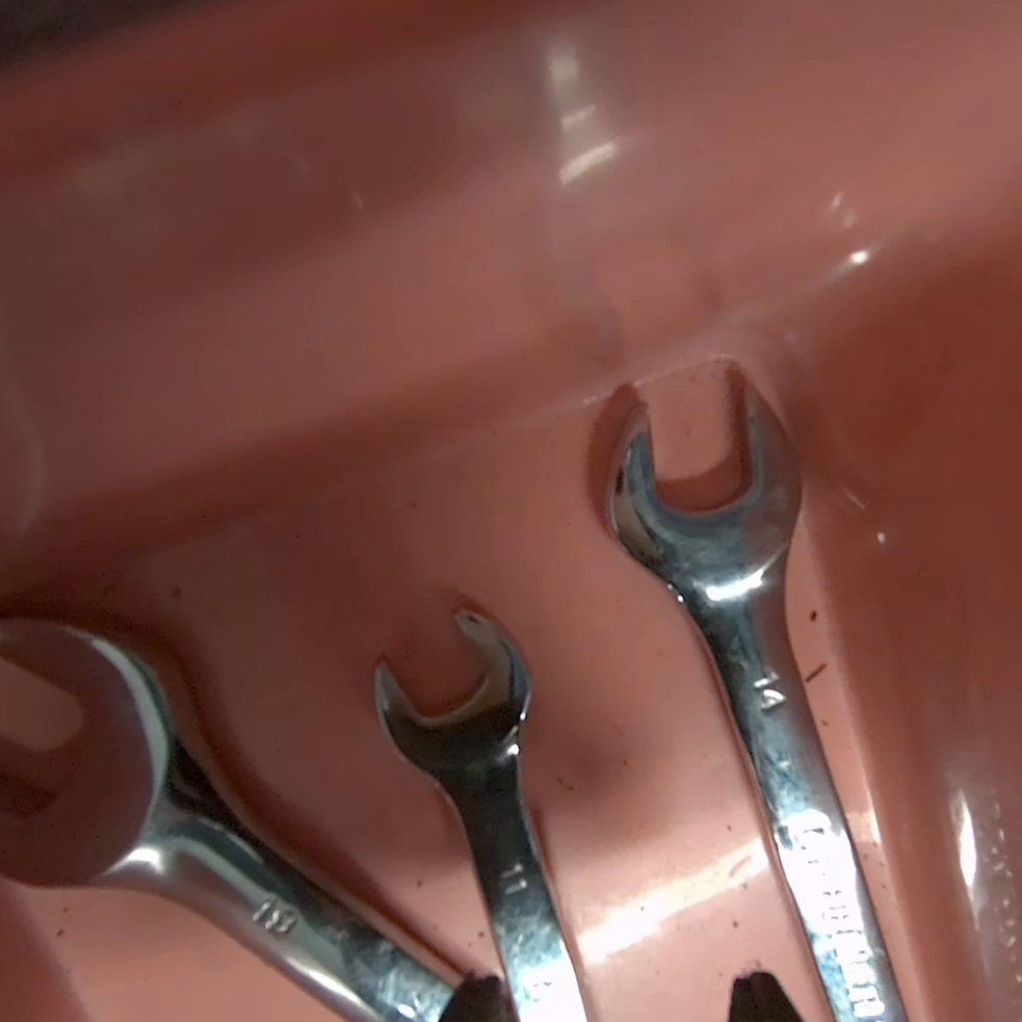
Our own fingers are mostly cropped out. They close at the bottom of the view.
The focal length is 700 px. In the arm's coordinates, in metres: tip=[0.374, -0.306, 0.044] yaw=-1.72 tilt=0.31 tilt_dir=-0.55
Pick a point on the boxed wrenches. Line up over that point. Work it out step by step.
Boxed wrenches: at (771, 686)
Going straight down, the gripper lands at: (599, 899)
Gap right in the picture ≈ 0.028 m
Gap up in the picture ≈ 0.036 m
Picture right, in the arm's axes = (cos(yaw), sin(yaw)) = (cos(-1.72), sin(-1.72)) = (-0.149, -0.989)
Picture up, in the arm's axes = (-sin(yaw), cos(yaw)) = (0.989, -0.149)
Move = gap right × picture right + gap up × picture up = 0.028 × (-0.149, -0.989) + 0.036 × (0.989, -0.149) = (0.031, -0.033) m
Goal = tip + move = (0.374, -0.306) + (0.031, -0.033) = (0.405, -0.339) m
Length of the move = √(0.031² + (-0.033)²) = 0.045 m
Lined up already (within 0.02 m)? 0.045 ≥ 0.02, so no
